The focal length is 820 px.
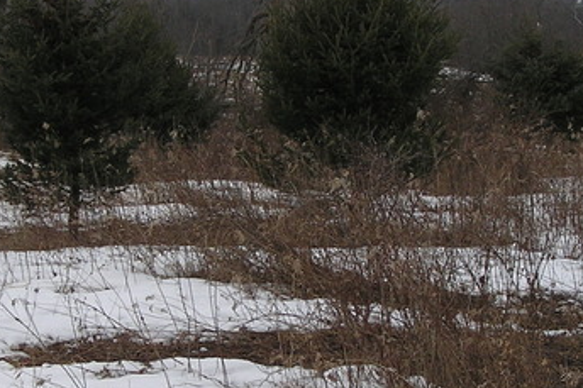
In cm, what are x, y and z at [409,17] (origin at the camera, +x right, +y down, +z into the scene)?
(134, -198, 934)

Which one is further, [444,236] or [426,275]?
[444,236]

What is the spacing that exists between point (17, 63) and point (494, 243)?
4848 millimetres

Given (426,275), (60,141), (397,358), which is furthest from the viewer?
(60,141)

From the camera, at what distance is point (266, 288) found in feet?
19.4

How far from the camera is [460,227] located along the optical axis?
6109 mm

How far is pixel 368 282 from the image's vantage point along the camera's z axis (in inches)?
201

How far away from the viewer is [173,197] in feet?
28.9

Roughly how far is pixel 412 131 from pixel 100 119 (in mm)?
3479

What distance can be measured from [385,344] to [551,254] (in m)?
2.50

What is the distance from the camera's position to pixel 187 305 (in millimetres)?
5693

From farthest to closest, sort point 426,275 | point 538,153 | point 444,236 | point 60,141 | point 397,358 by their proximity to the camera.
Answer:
point 538,153
point 60,141
point 444,236
point 426,275
point 397,358

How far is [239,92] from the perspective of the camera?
21.8m

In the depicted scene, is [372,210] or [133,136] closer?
[372,210]

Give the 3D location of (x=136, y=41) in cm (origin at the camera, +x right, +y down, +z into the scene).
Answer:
(-200, -197, 1088)

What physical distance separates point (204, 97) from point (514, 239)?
11.9 metres

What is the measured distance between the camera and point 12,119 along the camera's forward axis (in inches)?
328

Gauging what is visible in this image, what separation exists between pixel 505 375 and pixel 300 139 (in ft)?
20.2

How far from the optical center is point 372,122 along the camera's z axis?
940cm

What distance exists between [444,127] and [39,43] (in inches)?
199

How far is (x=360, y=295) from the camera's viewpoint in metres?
5.08

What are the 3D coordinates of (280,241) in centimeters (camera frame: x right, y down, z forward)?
(-8, 38, 650)

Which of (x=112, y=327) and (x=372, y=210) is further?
(x=372, y=210)
